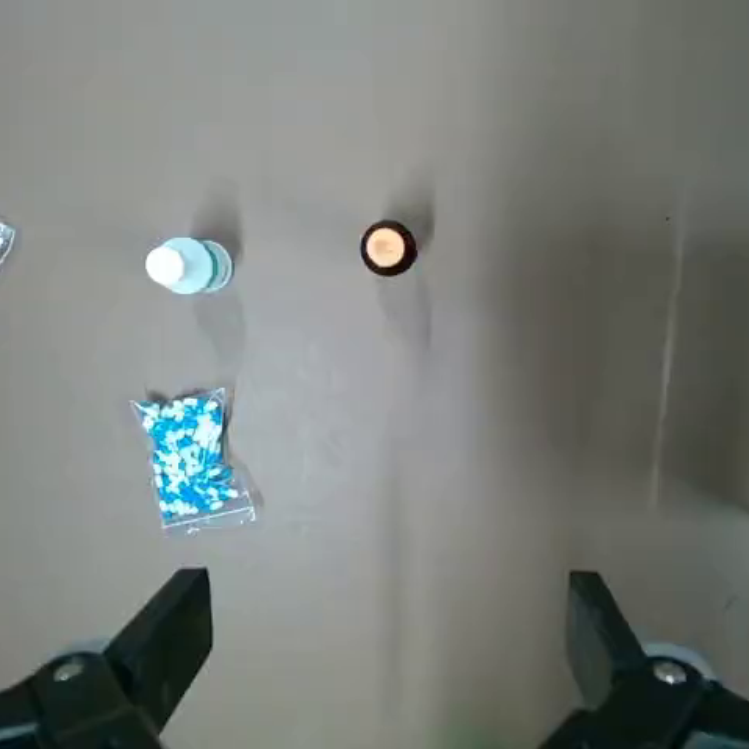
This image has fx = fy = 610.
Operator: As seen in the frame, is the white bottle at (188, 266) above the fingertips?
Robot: yes
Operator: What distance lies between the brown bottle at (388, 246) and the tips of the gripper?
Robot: 34.1 cm
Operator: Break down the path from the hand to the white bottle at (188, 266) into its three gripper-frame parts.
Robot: 18.1 cm to the left / 10.1 cm up / 32.6 cm forward
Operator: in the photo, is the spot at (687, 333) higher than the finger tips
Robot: yes
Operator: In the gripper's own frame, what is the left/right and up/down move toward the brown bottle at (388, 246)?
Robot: 2.5 cm to the left / 11.5 cm up
